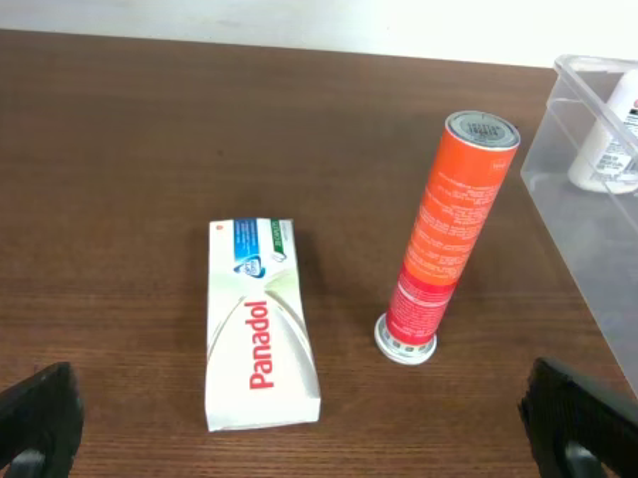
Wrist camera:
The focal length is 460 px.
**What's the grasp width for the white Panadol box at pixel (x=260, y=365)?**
47 mm

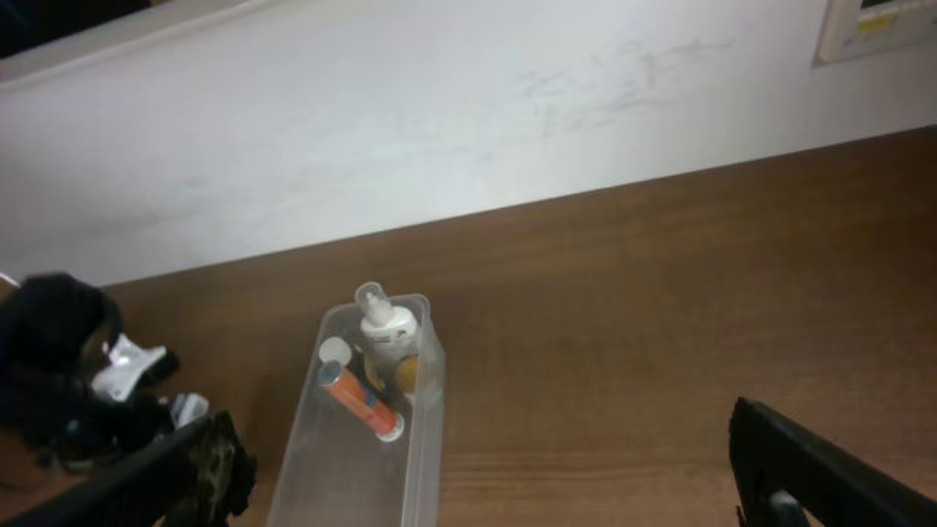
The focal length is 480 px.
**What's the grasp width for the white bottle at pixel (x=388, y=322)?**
55 mm

